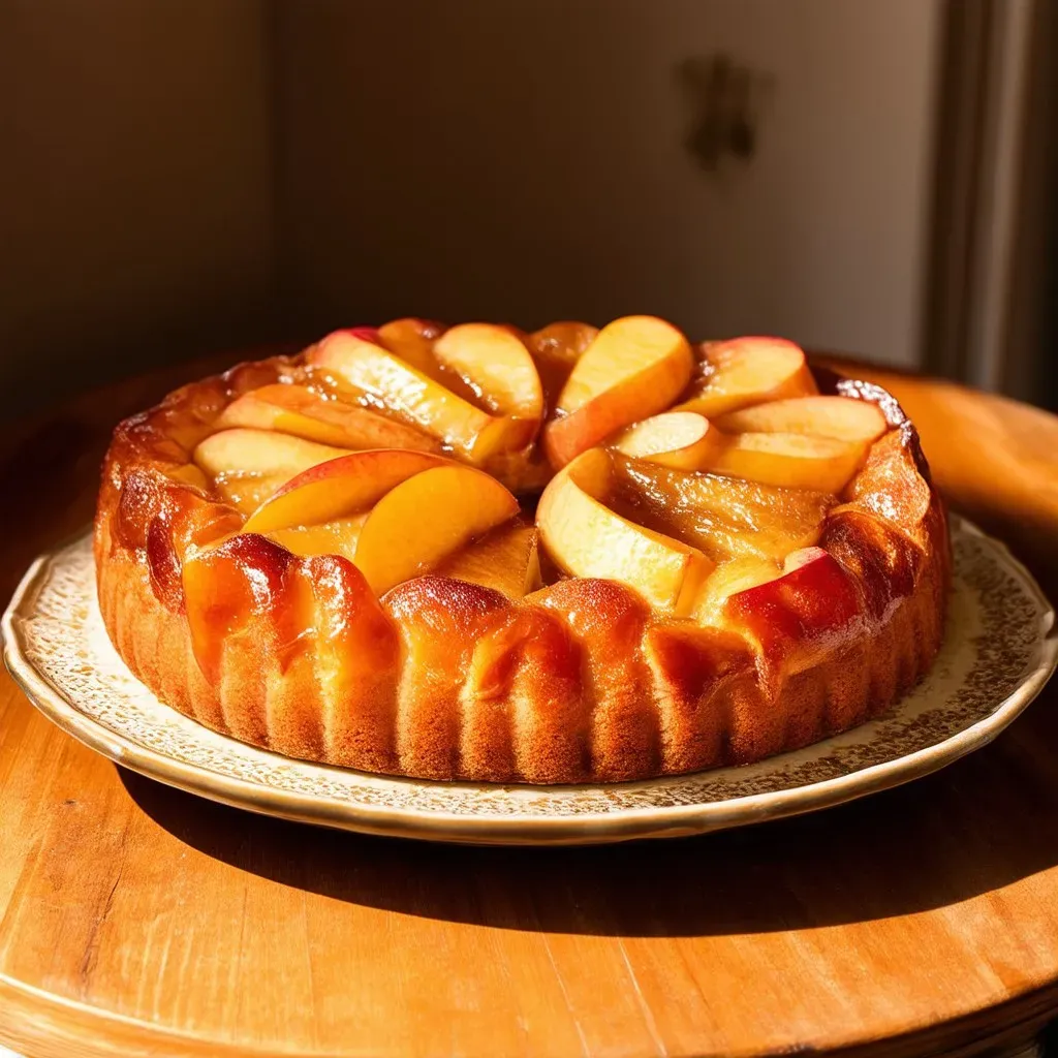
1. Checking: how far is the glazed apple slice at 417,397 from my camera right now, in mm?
702
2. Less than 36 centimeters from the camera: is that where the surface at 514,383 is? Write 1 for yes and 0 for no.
0
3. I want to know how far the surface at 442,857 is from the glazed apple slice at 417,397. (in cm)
18.2
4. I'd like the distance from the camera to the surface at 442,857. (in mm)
571
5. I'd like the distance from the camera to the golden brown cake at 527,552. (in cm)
62.2
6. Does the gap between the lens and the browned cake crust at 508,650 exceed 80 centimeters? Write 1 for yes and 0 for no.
0
